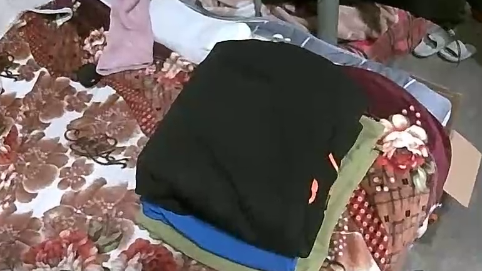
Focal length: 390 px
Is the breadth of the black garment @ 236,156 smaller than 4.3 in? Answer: No
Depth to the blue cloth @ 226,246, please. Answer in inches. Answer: 21.8 in, roughly.
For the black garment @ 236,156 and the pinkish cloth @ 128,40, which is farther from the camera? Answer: The pinkish cloth is the more distant one.
